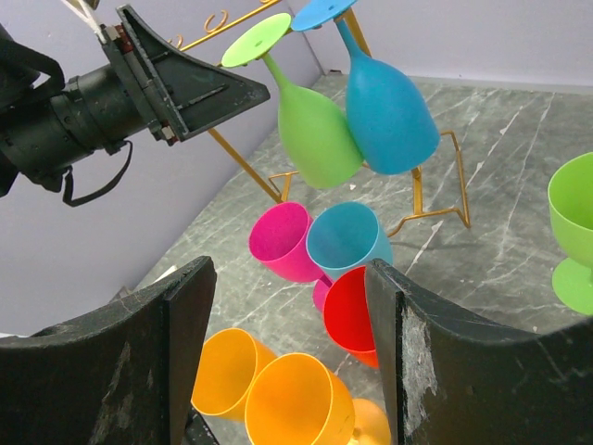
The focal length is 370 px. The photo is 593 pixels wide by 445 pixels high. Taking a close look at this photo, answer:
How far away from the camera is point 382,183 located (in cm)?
61.7

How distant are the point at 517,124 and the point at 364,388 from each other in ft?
1.462

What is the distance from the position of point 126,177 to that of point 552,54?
772 millimetres

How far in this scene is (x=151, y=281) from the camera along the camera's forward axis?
0.776 metres

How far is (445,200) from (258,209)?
362 mm

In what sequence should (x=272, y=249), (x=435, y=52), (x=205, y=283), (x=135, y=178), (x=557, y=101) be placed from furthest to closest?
1. (x=135, y=178)
2. (x=435, y=52)
3. (x=557, y=101)
4. (x=272, y=249)
5. (x=205, y=283)

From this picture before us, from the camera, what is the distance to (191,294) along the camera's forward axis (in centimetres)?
11.8

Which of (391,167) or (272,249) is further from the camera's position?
(272,249)

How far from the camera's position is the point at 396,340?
0.329 ft

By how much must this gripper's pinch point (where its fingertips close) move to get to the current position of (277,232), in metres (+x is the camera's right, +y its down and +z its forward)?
(-0.030, -0.001, 0.321)

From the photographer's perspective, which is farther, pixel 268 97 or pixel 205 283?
pixel 268 97

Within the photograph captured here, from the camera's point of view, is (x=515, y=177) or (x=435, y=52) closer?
(x=515, y=177)

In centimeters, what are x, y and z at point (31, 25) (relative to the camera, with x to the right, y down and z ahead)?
(-42.9, -30.7, 57.0)

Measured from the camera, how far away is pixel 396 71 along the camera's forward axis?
342 mm

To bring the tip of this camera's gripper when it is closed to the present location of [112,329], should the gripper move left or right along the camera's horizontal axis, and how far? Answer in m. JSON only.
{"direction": "left", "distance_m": 0.036}

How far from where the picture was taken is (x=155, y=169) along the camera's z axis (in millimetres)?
761

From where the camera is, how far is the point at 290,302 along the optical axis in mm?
565

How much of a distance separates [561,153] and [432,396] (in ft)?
1.784

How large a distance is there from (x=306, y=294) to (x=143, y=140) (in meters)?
0.457

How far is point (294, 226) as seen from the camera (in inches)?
18.59

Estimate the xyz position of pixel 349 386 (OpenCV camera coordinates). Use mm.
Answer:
(57, 205, 448)

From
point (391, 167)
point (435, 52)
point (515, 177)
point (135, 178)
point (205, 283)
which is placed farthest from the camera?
point (135, 178)

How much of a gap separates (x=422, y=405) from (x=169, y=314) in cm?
6.7

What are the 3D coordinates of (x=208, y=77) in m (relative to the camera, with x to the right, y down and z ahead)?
(-0.076, -0.115, 0.292)

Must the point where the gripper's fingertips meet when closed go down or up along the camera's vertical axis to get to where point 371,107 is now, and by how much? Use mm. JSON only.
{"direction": "up", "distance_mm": 121}

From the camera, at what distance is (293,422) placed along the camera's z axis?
1.156 feet

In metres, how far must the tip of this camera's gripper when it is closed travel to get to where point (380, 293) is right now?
0.042
